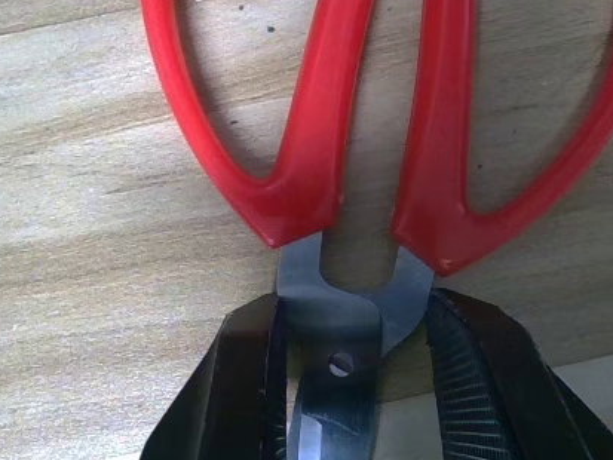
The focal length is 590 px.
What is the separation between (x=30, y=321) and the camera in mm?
107

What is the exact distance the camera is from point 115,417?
0.348 ft

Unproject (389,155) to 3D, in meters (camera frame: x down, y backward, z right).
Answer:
(-0.013, -0.106, 0.015)

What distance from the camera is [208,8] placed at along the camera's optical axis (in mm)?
109

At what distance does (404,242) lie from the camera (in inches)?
3.95

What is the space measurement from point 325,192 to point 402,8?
0.037m

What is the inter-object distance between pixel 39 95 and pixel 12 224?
2.4 cm

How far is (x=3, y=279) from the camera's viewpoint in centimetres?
10.7

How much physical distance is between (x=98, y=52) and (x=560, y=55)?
84mm

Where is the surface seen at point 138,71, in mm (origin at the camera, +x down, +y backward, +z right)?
(-29, -109, -31)

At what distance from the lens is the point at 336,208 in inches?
3.97

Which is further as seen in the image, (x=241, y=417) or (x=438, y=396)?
(x=438, y=396)

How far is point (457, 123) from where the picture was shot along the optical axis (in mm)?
100

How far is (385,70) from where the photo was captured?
106 mm

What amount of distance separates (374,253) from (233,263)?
2.6 centimetres

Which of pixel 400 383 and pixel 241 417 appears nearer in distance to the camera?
pixel 241 417

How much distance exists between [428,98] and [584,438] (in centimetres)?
6.0

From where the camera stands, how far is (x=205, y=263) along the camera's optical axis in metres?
0.106

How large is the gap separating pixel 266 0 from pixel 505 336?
0.072 metres

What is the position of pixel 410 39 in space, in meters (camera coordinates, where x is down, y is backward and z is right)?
(-0.034, -0.107, 0.019)
